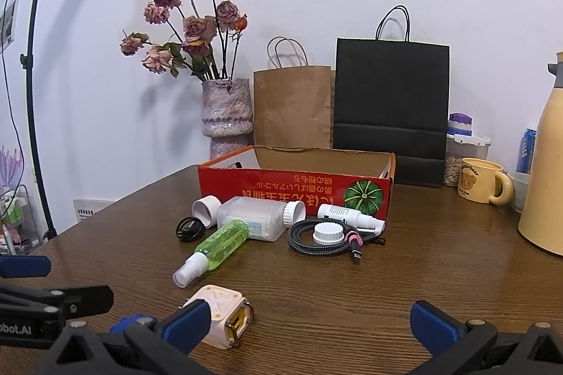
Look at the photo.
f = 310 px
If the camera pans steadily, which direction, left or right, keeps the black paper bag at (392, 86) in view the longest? Right
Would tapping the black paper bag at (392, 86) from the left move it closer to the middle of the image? No
